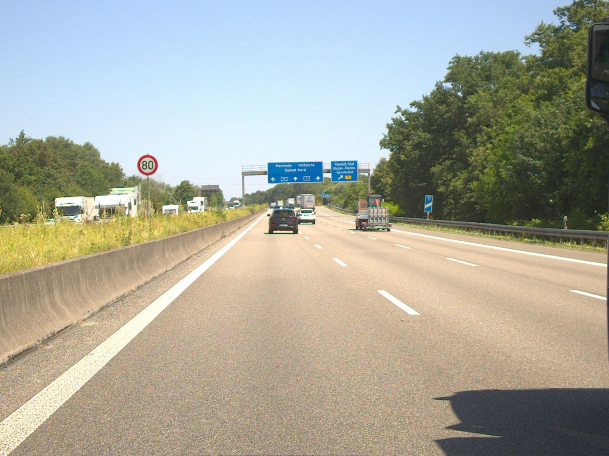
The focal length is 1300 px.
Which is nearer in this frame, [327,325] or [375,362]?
[375,362]

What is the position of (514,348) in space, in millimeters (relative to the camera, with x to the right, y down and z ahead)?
(2439, 1393, 15238)

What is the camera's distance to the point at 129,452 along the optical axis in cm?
847

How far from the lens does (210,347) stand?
49.7 ft

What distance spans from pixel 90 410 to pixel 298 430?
6.08 feet

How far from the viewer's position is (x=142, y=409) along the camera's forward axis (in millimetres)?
10248

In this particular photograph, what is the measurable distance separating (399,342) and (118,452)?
7835 millimetres

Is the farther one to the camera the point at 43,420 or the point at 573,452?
the point at 43,420

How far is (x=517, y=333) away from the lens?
17.1 m

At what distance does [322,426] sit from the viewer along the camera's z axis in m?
9.60

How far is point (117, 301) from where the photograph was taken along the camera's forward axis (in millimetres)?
20991

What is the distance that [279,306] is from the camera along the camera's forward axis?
72.5 feet

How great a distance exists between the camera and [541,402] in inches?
428

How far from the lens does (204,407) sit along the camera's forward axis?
10429 mm

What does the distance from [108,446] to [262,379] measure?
3.78 m

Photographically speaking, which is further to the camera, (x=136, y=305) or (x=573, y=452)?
(x=136, y=305)

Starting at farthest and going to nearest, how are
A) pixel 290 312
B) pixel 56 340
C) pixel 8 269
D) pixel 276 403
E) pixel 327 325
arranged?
pixel 290 312 → pixel 327 325 → pixel 8 269 → pixel 56 340 → pixel 276 403

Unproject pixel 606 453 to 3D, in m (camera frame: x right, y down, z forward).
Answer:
(1.93, 1.44, 8.41)

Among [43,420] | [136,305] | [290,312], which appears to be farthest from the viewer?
[136,305]

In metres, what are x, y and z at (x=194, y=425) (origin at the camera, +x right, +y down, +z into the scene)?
(-0.81, 1.44, 9.53)

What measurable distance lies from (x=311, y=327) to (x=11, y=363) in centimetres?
613

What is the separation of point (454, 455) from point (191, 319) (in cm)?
1130

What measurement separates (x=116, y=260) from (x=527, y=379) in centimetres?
1166
